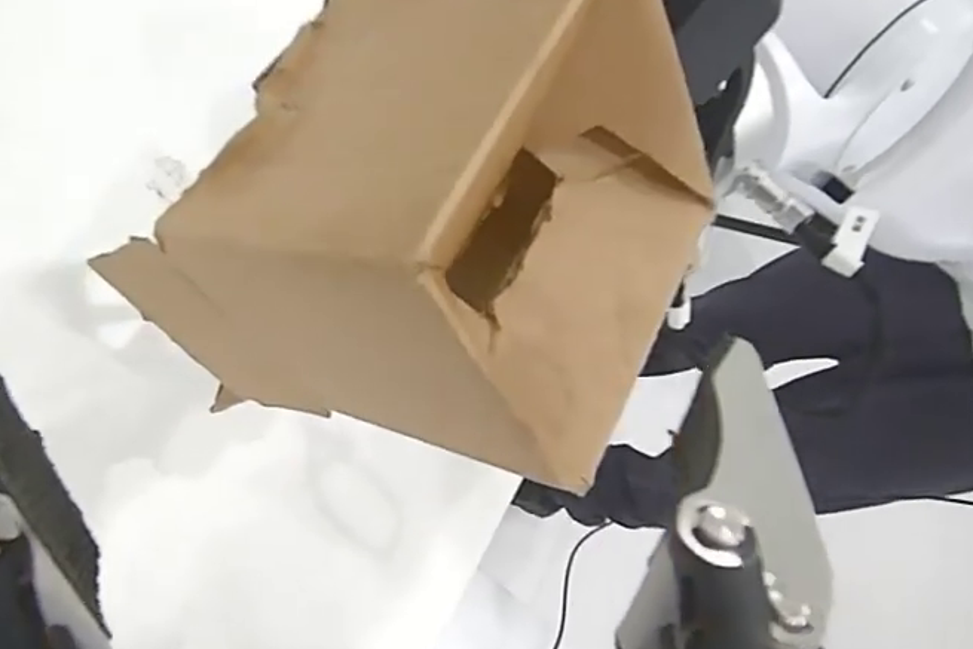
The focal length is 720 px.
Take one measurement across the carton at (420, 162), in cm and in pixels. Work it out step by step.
Actual span ≈ 10.7 cm
Opposite edges: (291, 46), (641, 361)
Apparent span = √((641 - 291)² + (361 - 46)²) = 471 px
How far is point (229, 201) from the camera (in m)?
0.144
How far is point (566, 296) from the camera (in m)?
0.141
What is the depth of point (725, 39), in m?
0.156
